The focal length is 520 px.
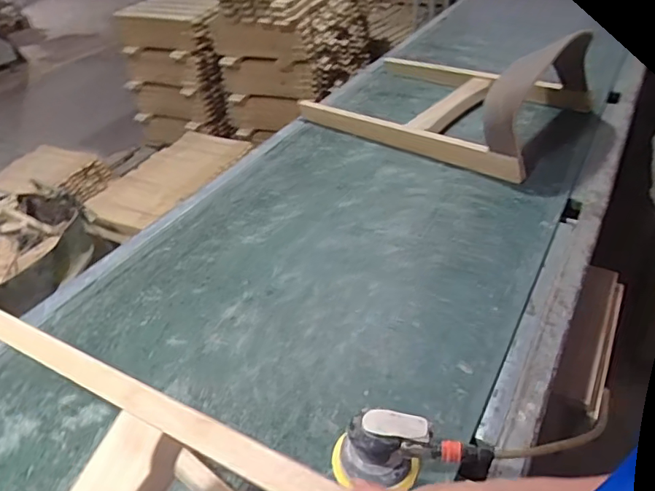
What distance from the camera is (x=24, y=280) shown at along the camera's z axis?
53.37 inches

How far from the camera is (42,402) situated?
33.62 inches

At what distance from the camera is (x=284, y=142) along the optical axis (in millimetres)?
1493

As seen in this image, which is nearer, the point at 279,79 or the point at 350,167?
the point at 350,167

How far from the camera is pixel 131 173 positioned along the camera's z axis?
205.2 cm

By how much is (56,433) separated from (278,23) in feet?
5.648

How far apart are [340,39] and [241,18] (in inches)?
25.05

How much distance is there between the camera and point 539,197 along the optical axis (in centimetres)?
122.9

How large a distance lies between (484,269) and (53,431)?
80.5cm

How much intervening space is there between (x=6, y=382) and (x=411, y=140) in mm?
1075

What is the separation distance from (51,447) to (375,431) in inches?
19.22

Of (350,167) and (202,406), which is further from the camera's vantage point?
(350,167)

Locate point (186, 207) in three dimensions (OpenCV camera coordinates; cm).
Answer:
(-34.6, -9.4, 128.2)

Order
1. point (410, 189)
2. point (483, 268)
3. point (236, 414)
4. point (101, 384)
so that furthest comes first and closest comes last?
point (410, 189), point (483, 268), point (236, 414), point (101, 384)

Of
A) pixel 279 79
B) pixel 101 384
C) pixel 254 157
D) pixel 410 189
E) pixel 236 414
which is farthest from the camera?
pixel 279 79

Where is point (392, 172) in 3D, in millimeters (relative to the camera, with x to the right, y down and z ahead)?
(168, -191, 1361)

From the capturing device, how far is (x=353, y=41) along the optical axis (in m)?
2.724

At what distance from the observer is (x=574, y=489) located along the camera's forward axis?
43.4cm

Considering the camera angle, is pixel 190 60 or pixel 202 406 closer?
pixel 202 406

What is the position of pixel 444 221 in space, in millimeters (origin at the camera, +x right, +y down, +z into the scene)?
(267, -54, 1190)

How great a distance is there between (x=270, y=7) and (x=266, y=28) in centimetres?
7.7

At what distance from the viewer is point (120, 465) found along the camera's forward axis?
0.527 meters

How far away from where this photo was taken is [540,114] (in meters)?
1.575
